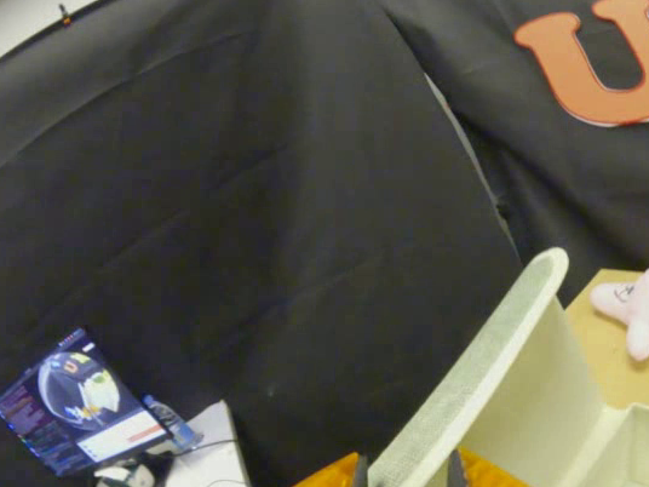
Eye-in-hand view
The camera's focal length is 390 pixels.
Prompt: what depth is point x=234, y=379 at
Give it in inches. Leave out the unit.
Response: 37.1

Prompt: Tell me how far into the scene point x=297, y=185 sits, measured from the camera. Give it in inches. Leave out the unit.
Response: 35.4

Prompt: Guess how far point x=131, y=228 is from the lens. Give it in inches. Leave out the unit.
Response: 34.3

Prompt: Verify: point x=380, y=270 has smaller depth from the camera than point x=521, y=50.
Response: no

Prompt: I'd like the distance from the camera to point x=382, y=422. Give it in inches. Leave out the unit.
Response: 37.1

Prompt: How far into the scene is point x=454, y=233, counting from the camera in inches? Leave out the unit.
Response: 34.6

